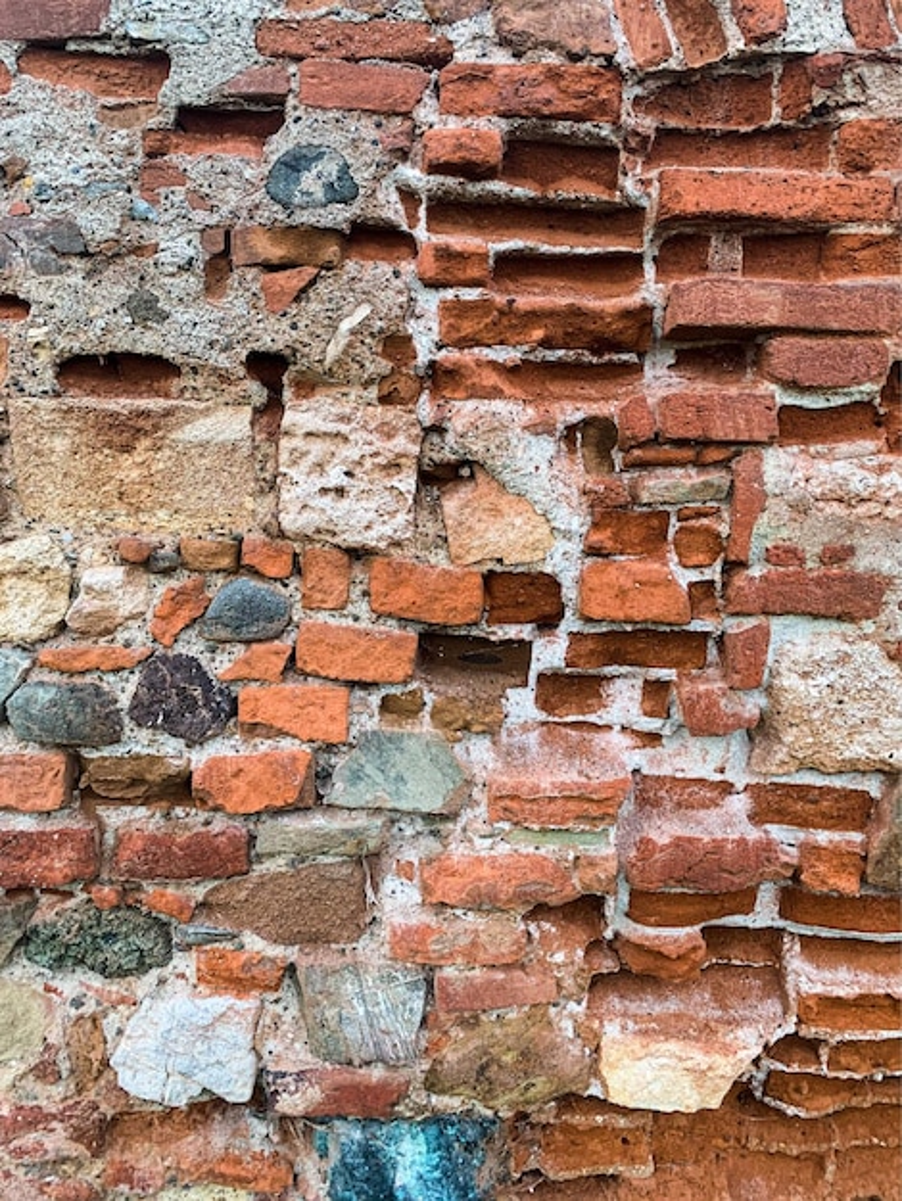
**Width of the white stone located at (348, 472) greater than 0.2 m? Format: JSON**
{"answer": false}

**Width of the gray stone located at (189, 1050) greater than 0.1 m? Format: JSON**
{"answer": true}

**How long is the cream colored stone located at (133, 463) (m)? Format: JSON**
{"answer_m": 0.29}

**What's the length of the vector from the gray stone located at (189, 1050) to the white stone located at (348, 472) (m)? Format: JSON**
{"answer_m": 0.73}

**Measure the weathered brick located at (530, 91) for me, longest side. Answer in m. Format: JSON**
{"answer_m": 0.21}

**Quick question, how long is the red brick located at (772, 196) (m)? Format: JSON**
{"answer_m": 0.27}

